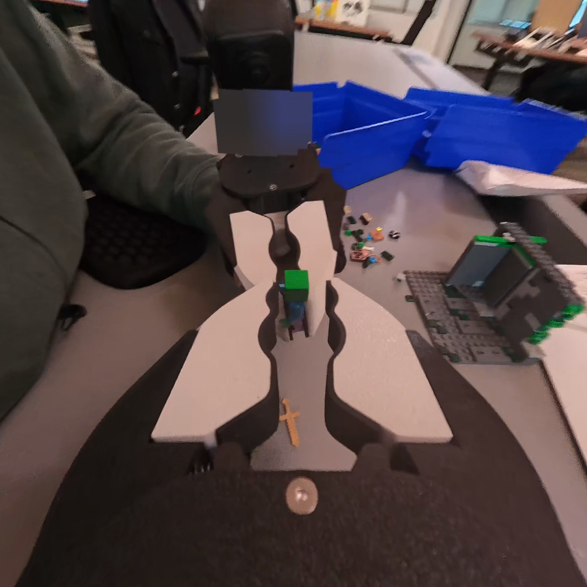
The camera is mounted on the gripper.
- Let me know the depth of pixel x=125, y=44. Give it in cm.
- Approximately 99.4 centimetres.
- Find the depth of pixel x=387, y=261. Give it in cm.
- The depth is 35.6 centimetres.
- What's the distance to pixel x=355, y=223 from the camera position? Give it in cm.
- Maybe 40.9 centimetres.
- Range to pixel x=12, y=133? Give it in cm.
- Pixel x=12, y=133 sits about 22.0 centimetres away.
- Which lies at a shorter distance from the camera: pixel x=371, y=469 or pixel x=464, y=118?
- Pixel x=371, y=469 sits closer.
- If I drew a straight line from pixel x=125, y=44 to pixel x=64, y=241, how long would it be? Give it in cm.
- Around 115.7 centimetres.
